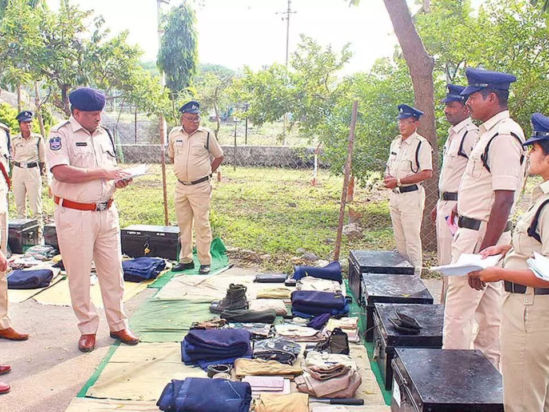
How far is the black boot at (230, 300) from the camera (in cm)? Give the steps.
Endpoints: (209, 306), (248, 306)
Actual size ≈ 38.4 cm
Apparent size = 248 - 209 = 39 px
Focal length ≈ 520 px
Distance = focal length * actual size / apparent size = 520 * 38.4 / 39 = 512.0 cm
